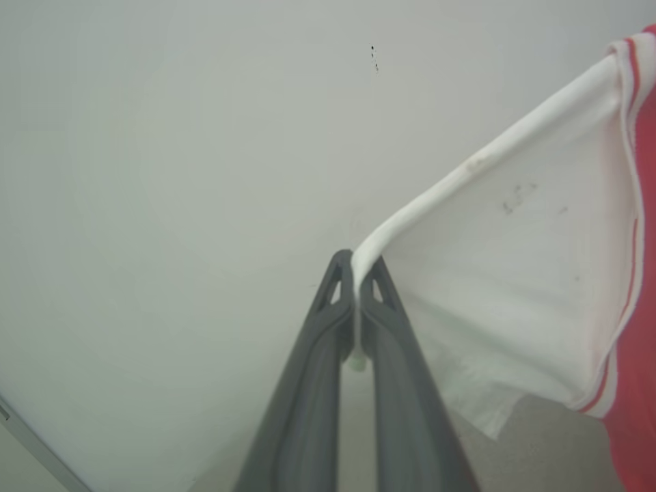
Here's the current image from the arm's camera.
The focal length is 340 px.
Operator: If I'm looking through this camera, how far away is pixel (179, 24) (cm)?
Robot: 35.5 cm
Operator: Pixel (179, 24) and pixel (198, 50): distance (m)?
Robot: 0.031 m
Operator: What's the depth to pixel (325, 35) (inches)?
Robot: 14.3 in
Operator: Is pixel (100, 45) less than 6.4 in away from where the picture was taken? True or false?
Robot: false
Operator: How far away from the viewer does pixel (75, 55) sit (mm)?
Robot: 362 mm
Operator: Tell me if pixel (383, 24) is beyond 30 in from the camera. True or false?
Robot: false
